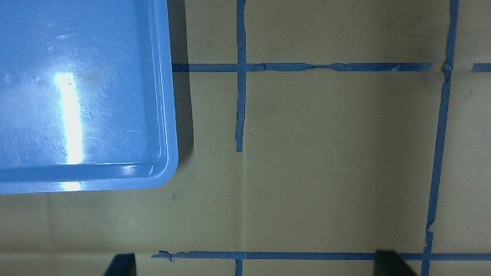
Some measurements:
Question: What distance lies between the tray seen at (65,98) and the tips of the gripper? A rough figure will do.
Answer: 38 cm

